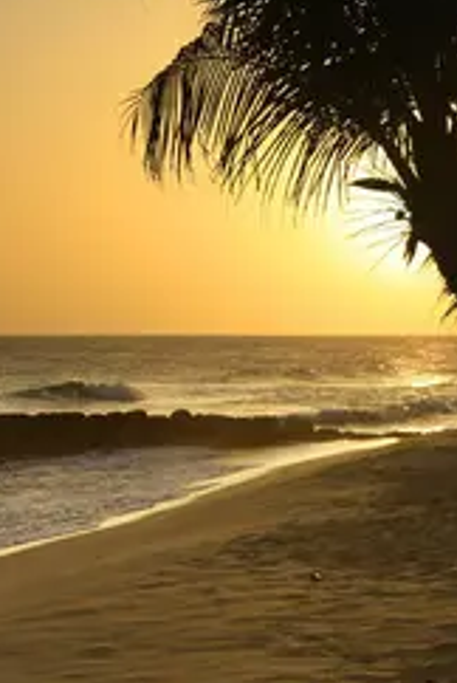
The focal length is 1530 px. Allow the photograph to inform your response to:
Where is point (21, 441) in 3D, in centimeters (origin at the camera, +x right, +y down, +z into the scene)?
(-605, 292, 4450)

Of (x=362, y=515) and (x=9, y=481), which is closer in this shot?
(x=362, y=515)

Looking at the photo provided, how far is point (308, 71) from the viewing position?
565 cm

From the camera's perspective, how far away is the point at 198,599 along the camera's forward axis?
43.1 ft

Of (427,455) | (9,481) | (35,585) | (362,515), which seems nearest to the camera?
(35,585)

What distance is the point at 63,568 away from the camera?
1548 centimetres

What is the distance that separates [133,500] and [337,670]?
14345 millimetres

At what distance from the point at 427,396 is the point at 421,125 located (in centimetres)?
6074

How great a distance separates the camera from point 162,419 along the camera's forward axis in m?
47.6

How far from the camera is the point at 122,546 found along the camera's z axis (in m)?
17.2

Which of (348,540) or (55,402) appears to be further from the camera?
(55,402)

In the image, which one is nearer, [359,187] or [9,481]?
[359,187]

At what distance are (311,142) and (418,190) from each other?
71 centimetres

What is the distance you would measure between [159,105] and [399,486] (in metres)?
14.5

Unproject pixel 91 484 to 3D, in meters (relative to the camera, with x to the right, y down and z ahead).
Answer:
(-2.62, 2.72, 29.18)

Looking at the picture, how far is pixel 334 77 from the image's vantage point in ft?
18.3

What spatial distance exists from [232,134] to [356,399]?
59512mm

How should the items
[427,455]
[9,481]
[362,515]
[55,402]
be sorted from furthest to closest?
[55,402] → [9,481] → [427,455] → [362,515]

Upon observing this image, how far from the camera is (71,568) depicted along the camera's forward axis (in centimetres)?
1542

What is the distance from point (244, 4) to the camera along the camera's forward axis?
574 cm

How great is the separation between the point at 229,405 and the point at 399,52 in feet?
191

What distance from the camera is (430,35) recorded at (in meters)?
5.44

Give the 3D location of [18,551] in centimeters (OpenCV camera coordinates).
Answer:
(-241, 241, 1749)
